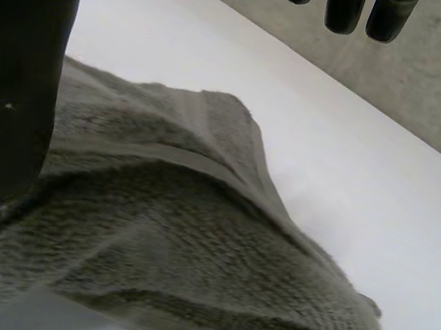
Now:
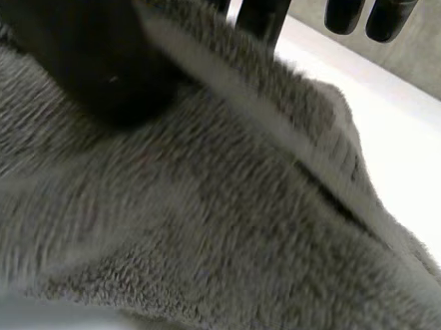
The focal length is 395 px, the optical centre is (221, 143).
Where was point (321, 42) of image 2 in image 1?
[276, 49]
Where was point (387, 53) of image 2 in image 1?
[338, 62]
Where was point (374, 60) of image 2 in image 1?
[325, 68]
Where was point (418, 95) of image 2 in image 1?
[360, 105]
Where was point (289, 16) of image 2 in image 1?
[249, 20]
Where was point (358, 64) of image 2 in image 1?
[308, 73]
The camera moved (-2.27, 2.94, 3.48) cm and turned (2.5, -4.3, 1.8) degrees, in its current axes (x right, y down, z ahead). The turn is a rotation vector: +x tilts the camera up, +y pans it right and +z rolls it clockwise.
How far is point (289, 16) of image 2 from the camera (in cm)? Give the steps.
In image 1: (249, 20)
Lens distortion: small
Without the rotation = (249, 20) rotated by (-2.5, 4.3, -1.8) degrees = (275, 37)
Shift in y = 37 - 16 = 21 px
Pixels from centre = 37 - 143 = -106 px
Depth = (focal length × move down - pixels from centre × move ahead) / shift = (395 × 2.94 - (-106) × 3.48) / 21 = (1161.3 - (-368.88)) / 21 = 1530.18 / 21 = 72.9 cm
